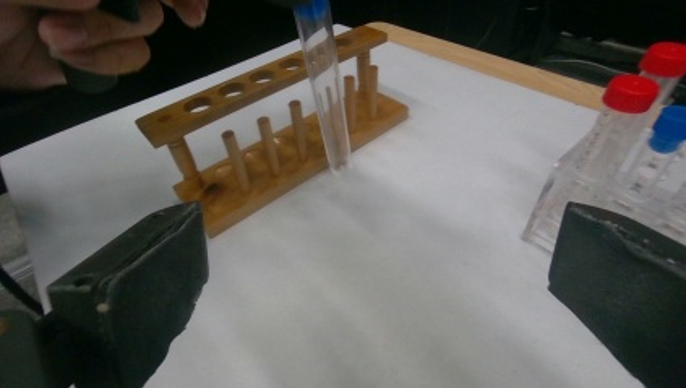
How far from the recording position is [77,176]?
355 mm

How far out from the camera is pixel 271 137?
280mm

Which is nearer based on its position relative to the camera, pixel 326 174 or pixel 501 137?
pixel 326 174

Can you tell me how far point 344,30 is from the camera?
0.589m

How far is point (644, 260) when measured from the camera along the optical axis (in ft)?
0.212

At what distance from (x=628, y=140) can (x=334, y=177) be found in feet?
0.700

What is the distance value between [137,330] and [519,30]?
1744 millimetres

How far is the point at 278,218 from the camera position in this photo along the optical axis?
0.296m

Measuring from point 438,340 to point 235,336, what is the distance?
0.128 m

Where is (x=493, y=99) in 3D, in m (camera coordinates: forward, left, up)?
(0.403, -0.173, 0.108)

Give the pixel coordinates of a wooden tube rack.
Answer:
(274,138)

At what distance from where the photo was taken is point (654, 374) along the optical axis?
6.4 cm

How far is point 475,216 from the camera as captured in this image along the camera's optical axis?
0.929 feet

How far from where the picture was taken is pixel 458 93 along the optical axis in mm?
418

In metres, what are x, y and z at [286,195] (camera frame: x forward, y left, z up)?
(0.314, 0.050, -0.001)

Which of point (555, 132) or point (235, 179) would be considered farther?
point (555, 132)

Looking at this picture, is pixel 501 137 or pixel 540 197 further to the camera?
pixel 501 137

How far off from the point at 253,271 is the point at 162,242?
0.651ft
